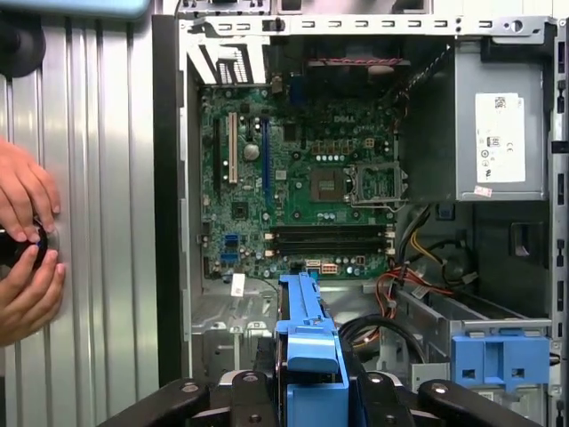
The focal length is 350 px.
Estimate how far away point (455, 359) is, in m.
0.299
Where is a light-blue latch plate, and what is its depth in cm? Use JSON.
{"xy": [498, 355], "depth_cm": 30.2}
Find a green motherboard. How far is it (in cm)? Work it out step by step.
Pixel: (302, 178)
Edge pixels: (202, 182), (400, 182)
Apparent span = 400 − 202 = 198 px
Real span ≈ 24.5 cm
Depth = focal length × real span / apparent span = 350 × 24.5 / 198 = 43.3 cm
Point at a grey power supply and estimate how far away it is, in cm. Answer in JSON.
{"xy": [498, 124], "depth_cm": 30.5}
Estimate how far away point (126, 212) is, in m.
0.463
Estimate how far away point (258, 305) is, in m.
0.396
